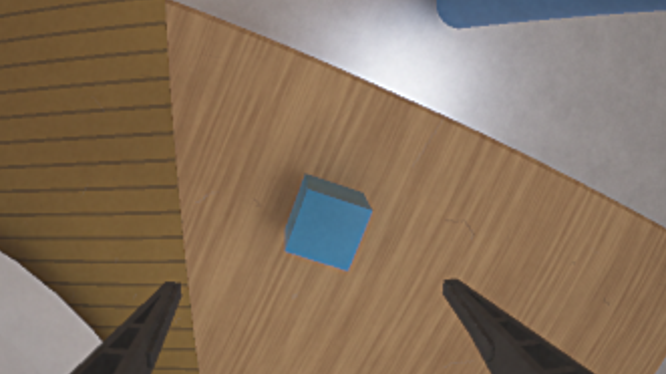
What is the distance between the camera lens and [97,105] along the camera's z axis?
194 millimetres

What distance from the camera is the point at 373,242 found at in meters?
0.22

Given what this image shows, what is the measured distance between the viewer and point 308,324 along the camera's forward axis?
8.91 inches

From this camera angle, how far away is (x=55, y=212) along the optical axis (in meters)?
0.20

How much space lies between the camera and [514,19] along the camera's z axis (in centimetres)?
69.6

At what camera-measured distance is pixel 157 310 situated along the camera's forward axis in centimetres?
11.6

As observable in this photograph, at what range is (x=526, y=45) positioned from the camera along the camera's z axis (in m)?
1.01

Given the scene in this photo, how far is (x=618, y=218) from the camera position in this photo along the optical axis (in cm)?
22.8

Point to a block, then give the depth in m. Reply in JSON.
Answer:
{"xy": [326, 222], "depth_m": 0.189}
